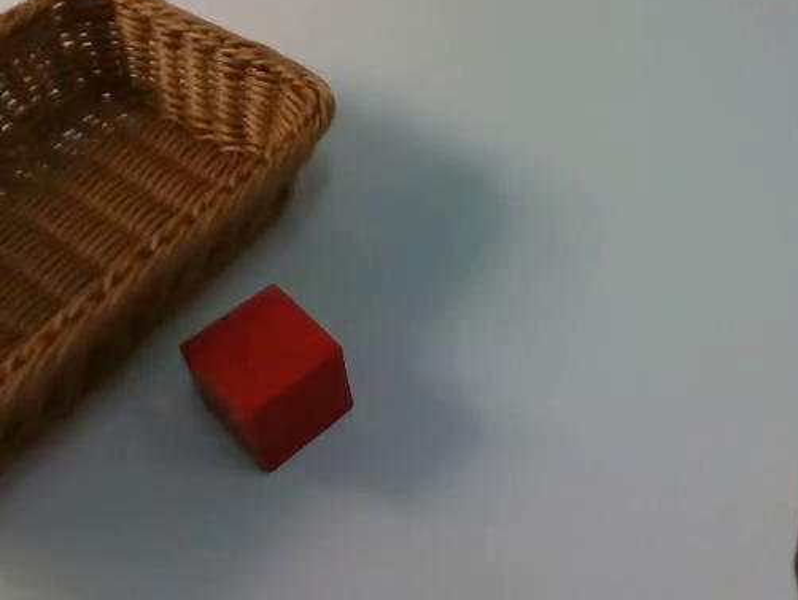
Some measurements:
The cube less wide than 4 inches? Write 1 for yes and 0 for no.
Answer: 1
